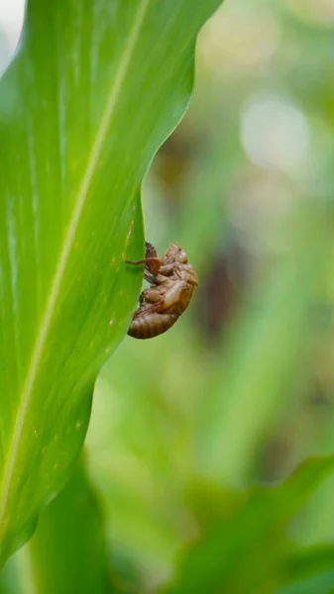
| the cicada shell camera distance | 28 cm. |
